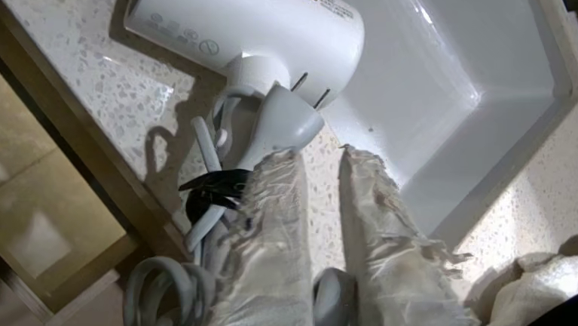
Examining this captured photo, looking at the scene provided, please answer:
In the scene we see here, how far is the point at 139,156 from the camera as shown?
0.893ft

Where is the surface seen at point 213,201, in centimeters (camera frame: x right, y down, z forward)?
(-2.9, 1.5, 18.5)

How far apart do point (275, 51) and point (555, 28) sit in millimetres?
400

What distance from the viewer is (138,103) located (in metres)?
0.27

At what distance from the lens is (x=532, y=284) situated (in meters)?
0.40

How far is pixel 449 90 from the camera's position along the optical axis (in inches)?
23.67

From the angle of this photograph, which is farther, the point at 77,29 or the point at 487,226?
the point at 487,226

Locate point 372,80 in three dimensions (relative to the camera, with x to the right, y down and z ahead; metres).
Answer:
(0.094, -0.093, 0.555)

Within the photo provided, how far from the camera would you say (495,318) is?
15.47 inches

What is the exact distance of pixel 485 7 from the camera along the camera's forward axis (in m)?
0.54

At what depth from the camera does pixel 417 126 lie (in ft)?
1.88

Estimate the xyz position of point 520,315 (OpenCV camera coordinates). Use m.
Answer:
(0.184, 0.121, 0.378)

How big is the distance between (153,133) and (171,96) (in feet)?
0.08

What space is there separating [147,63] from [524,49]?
17.33 inches

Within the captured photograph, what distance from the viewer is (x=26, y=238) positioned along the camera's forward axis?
37.79 inches

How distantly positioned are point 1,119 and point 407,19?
80.6cm

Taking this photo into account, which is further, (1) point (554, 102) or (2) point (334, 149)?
(1) point (554, 102)

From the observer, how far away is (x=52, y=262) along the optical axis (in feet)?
3.23

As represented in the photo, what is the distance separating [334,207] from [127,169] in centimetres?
14.6

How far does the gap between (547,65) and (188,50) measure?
17.73 inches

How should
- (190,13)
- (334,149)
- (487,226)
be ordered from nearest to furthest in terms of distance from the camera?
(190,13)
(334,149)
(487,226)

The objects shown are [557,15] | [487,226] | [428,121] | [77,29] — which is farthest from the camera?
[428,121]

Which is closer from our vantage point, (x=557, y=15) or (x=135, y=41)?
(x=135, y=41)
